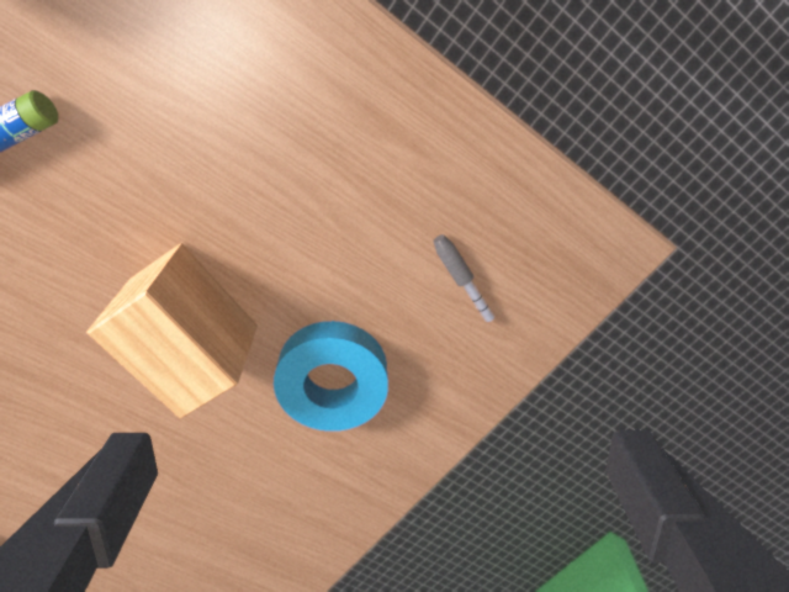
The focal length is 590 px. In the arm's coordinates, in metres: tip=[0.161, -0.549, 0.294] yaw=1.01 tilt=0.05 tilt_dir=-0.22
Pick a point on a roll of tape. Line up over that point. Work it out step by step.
Roll of tape: pixel (328, 401)
Spot straight below the gripper: (376, 164)
Offset right in the picture ≈ -0.030 m
Offset up in the picture ≈ -0.140 m
Picture right, in the arm's axes = (cos(yaw), sin(yaw)) = (cos(1.01), sin(1.01)) = (0.532, 0.847)
Picture up, in the arm's axes = (-sin(yaw), cos(yaw)) = (-0.847, 0.532)
Move = offset right · picture right + offset up · picture up = -0.030 · (0.532, 0.847) + (-0.140) · (-0.847, 0.532) = (0.103, -0.100) m
Goal = tip + move = (0.161, -0.549) + (0.103, -0.100) = (0.264, -0.649) m
Length of the move = √(0.103² + (-0.100)²) = 0.144 m
Lined up before the move (within 0.02 m)? 0.144 ≥ 0.02, so no
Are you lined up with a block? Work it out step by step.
Block: pixel (178, 332)
Spot straight below the gripper: (376, 164)
Offset right in the picture ≈ -0.094 m
Offset up in the picture ≈ -0.063 m
Picture right, in the arm's axes = (cos(yaw), sin(yaw)) = (cos(1.01), sin(1.01)) = (0.532, 0.847)
Picture up, in the arm's axes = (-sin(yaw), cos(yaw)) = (-0.847, 0.532)
Move = offset right · picture right + offset up · picture up = -0.094 · (0.532, 0.847) + (-0.063) · (-0.847, 0.532) = (0.003, -0.113) m
Goal = tip + move = (0.161, -0.549) + (0.003, -0.113) = (0.164, -0.662) m
Length of the move = √(0.003² + (-0.113)²) = 0.113 m
Lined up (within 0.02 m)? 0.113 ≥ 0.02, so no
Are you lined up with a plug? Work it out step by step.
Plug: pixel (461, 274)
Spot straight below the gripper: (376, 164)
Offset right in the picture ≈ 0.046 m
Offset up in the picture ≈ -0.058 m
Picture right, in the arm's axes = (cos(yaw), sin(yaw)) = (cos(1.01), sin(1.01)) = (0.532, 0.847)
Picture up, in the arm's axes = (-sin(yaw), cos(yaw)) = (-0.847, 0.532)
Move = offset right · picture right + offset up · picture up = 0.046 · (0.532, 0.847) + (-0.058) · (-0.847, 0.532) = (0.074, 0.008) m
Goal = tip + move = (0.161, -0.549) + (0.074, 0.008) = (0.235, -0.541) m
Length of the move = √(0.074² + 0.008²) = 0.074 m
Lined up (within 0.02 m)? 0.074 ≥ 0.02, so no
